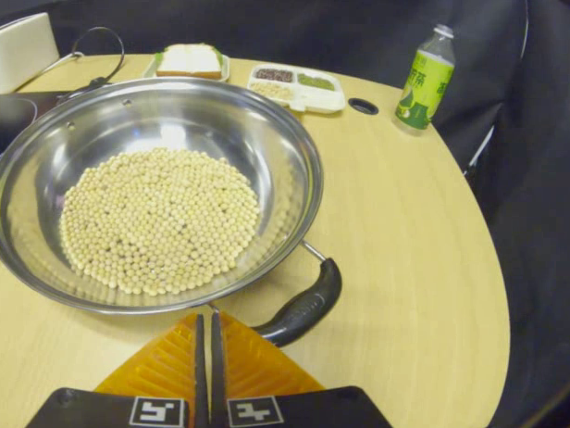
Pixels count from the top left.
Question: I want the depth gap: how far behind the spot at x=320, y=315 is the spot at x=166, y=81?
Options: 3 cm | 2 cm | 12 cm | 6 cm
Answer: 12 cm

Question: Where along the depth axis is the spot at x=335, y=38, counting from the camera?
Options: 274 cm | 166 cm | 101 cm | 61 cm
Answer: 61 cm

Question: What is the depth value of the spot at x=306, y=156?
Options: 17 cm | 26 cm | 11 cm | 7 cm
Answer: 26 cm

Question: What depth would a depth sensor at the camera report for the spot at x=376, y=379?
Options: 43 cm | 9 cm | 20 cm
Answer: 20 cm

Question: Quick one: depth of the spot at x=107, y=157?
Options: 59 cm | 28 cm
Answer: 28 cm

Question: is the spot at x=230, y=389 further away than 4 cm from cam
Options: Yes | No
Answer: Yes

